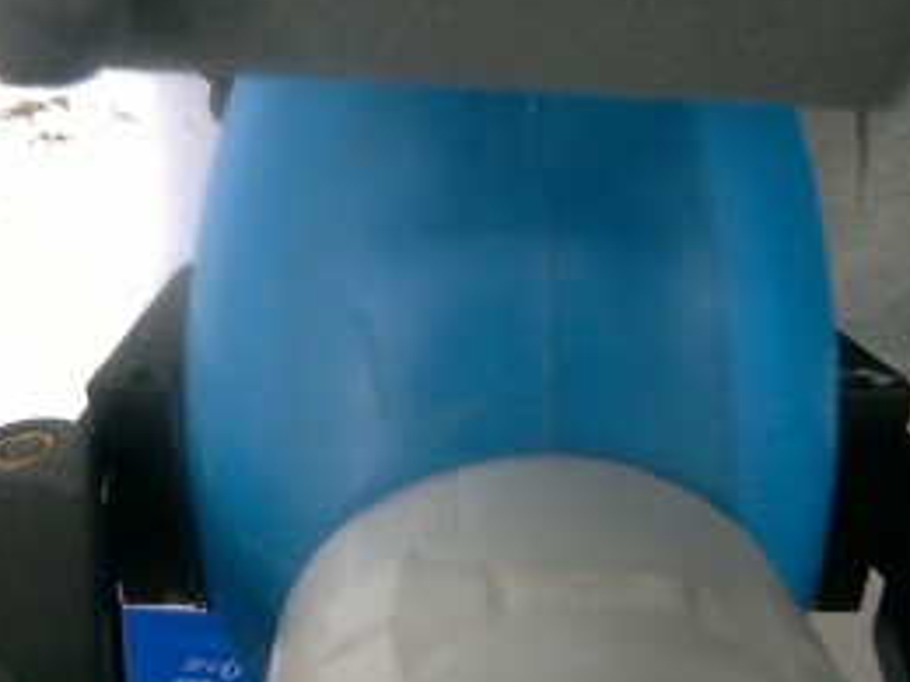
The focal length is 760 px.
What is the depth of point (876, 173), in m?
0.326
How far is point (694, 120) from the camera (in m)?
0.066
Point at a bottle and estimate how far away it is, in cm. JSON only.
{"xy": [505, 368], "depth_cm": 6.5}
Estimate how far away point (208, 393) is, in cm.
7.3
